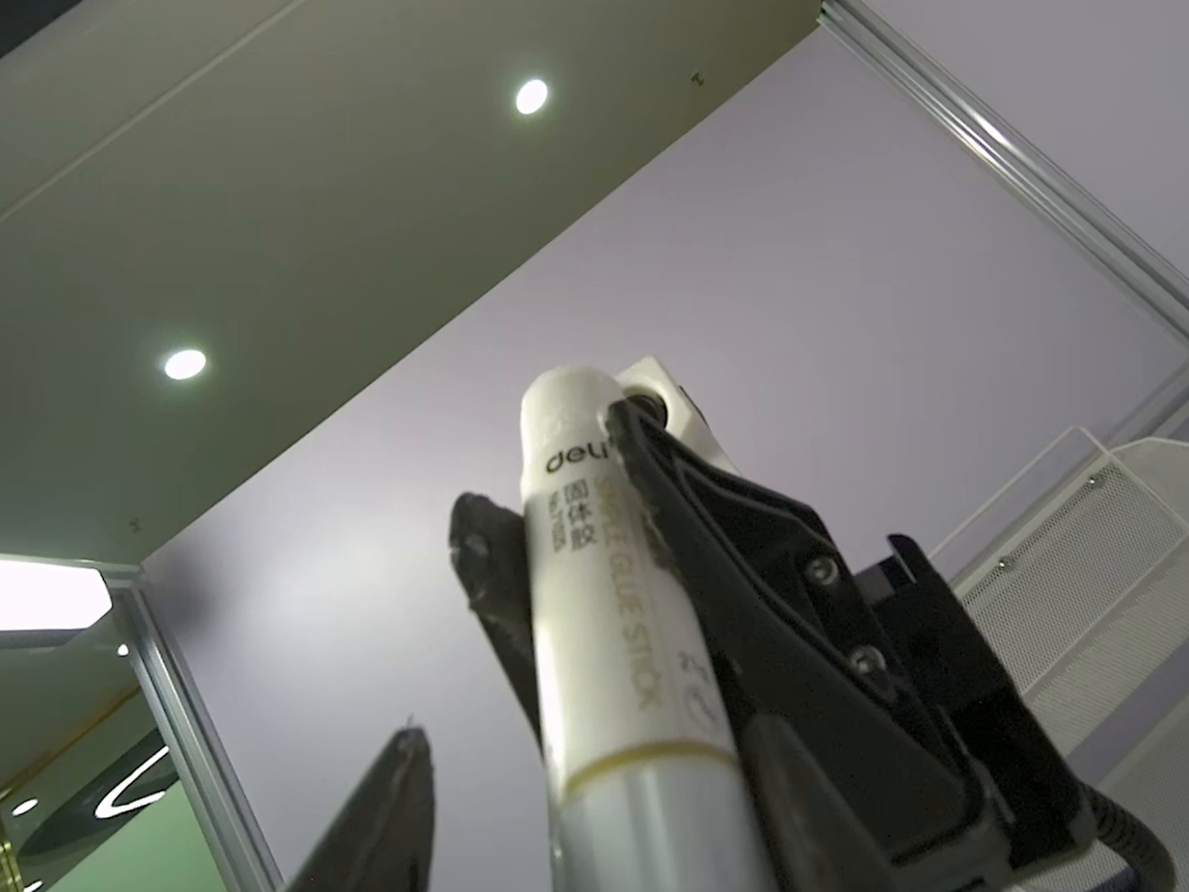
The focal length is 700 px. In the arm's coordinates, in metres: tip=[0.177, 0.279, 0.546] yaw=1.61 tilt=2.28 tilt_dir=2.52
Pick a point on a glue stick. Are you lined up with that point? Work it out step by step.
Glue stick: at (621, 672)
Going straight down, the gripper lands at: (585, 760)
Gap right in the picture ≈ 0.008 m
Gap up in the picture ≈ -0.013 m (measured in the arm's xy plane; from this camera angle, the point appears above the landing spot)
Picture right, in the arm's axes = (cos(yaw), sin(yaw)) = (cos(1.61), sin(1.61)) = (-0.039, 0.999)
Picture up, in the arm's axes = (-sin(yaw), cos(yaw)) = (-0.999, -0.039)
Move = gap right × picture right + gap up × picture up = 0.008 × (-0.039, 0.999) + (-0.013) × (-0.999, -0.039) = (0.013, 0.008) m
New position = tip + move = (0.177, 0.279) + (0.013, 0.008) = (0.190, 0.287) m
Distance to move = √(0.013² + 0.008²) = 0.015 m
Lined up (within 0.02 m)? 0.015 < 0.02, so yes
